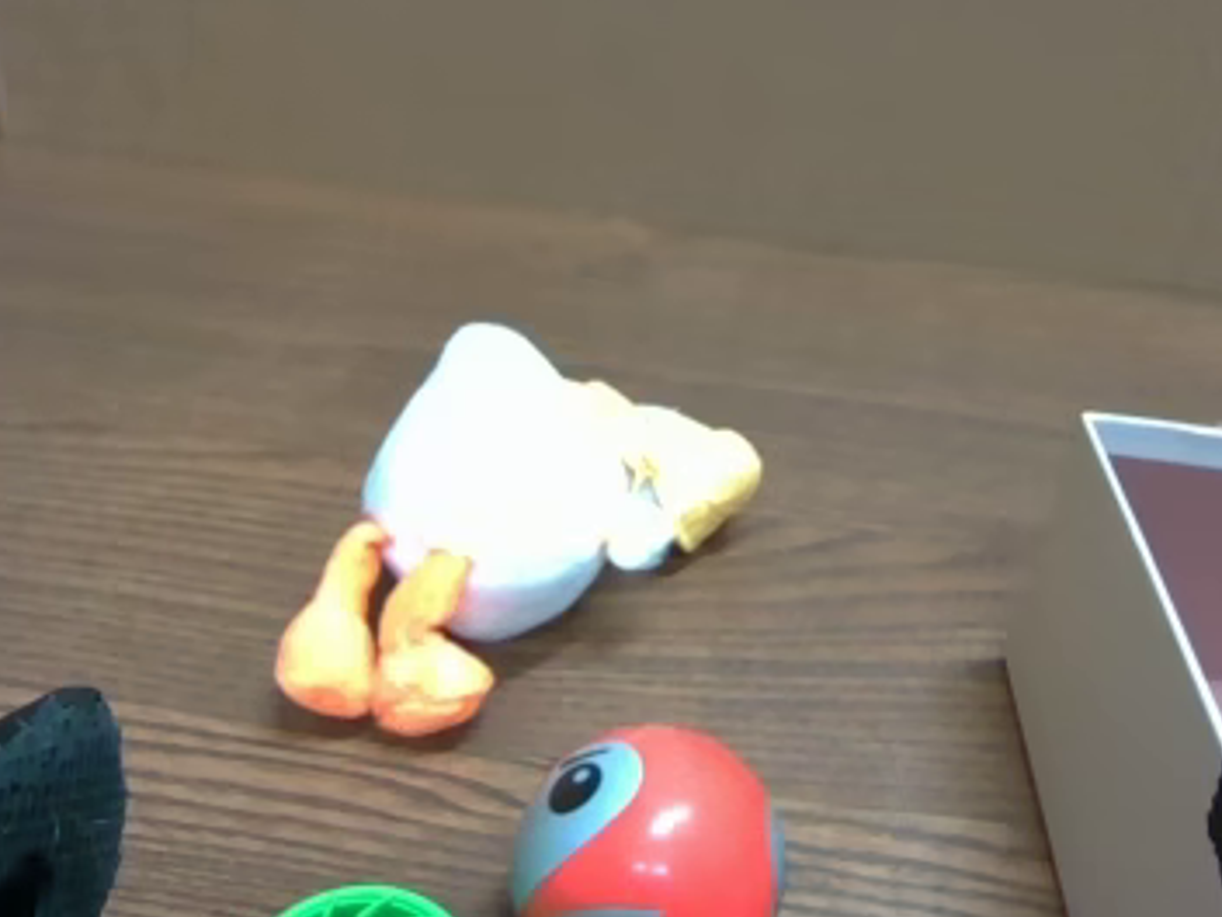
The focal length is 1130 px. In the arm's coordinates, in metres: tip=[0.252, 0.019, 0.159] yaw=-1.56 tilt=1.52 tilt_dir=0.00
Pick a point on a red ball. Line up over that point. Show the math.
Red ball: pixel (647, 866)
Going straight down, the gripper lands: below the picture
Offset right in the picture ~ 0.009 m
Offset up in the picture ~ 0.076 m
Picture right, in the arm's axes = (cos(yaw), sin(yaw)) = (cos(-1.56), sin(-1.56)) = (0.011, -1.000)
Picture up, in the arm's axes = (-sin(yaw), cos(yaw)) = (1.000, 0.011)
Move = offset right * picture right + offset up * picture up = 0.009 * (0.011, -1.000) + 0.076 * (1.000, 0.011) = (0.076, -0.008) m
Target = tip + move = (0.252, 0.019) + (0.076, -0.008) = (0.328, 0.011) m
Distance to move = sqrt(0.076**2 + (-0.008)**2) = 0.076 m
Lined up already (within 0.02 m)? 0.076 >= 0.02, so no
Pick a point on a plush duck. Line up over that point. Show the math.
Plush duck: pixel (539, 481)
Going straight down, the gripper lands: below the picture
Offset right in the picture ~ -0.025 m
Offset up in the picture ~ 0.193 m
Picture right, in the arm's axes = (cos(yaw), sin(yaw)) = (cos(-1.56), sin(-1.56)) = (0.011, -1.000)
Picture up, in the arm's axes = (-sin(yaw), cos(yaw)) = (1.000, 0.011)
Move = offset right * picture right + offset up * picture up = -0.025 * (0.011, -1.000) + 0.193 * (1.000, 0.011) = (0.193, 0.027) m
Target = tip + move = (0.252, 0.019) + (0.193, 0.027) = (0.445, 0.046) m
Distance to move = sqrt(0.193**2 + 0.027**2) = 0.195 m
Lined up already (within 0.02 m)? 0.195 >= 0.02, so no
